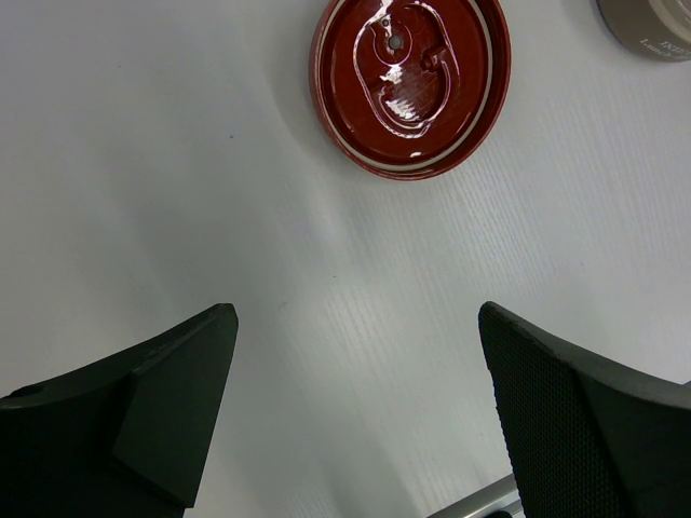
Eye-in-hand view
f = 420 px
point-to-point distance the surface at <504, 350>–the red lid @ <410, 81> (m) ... 0.174
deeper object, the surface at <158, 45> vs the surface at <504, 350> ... surface at <158, 45>
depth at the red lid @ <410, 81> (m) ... 0.240
